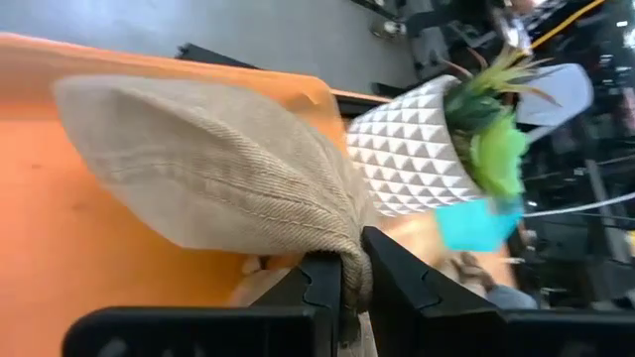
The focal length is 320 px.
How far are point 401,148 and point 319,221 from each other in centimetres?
24.4

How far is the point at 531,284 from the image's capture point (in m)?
0.690

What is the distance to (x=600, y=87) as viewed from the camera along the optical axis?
2932 mm

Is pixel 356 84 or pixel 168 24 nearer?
pixel 168 24

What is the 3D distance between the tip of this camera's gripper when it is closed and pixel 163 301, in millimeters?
151

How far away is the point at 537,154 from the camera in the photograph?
10.705 feet

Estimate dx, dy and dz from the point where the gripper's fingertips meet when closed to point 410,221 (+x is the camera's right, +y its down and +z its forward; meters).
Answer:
(0.115, 0.036, 0.337)

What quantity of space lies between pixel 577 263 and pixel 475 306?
30.44 inches

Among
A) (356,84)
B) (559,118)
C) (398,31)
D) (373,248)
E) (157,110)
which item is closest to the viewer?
(373,248)

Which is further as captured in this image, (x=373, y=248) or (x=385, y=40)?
(x=385, y=40)

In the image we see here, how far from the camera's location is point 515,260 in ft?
2.293

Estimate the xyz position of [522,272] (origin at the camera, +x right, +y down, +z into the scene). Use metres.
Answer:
(0.444, 0.198, 0.701)

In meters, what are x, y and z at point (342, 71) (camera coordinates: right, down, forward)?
(0.139, -0.688, 2.003)

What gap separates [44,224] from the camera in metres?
0.171

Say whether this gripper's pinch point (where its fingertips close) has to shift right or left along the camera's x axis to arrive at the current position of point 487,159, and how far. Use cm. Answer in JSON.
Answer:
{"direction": "right", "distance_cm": 13.8}

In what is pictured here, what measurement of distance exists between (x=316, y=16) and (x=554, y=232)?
167.0 cm

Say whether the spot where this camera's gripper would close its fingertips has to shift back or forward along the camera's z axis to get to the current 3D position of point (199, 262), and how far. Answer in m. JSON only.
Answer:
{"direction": "forward", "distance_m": 0.112}

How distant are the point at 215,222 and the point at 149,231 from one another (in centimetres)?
13.2

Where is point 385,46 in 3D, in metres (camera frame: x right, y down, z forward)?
(0.515, -1.080, 2.540)

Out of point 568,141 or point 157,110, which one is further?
point 568,141

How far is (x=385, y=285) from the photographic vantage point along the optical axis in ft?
0.233

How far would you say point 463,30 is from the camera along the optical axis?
9.269 ft

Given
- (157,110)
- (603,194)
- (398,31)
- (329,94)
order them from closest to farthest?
(157,110) < (329,94) < (603,194) < (398,31)

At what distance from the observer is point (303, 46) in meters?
1.768

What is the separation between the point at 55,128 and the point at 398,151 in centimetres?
26.4

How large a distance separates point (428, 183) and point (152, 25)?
4.054 feet

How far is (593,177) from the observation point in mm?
1203
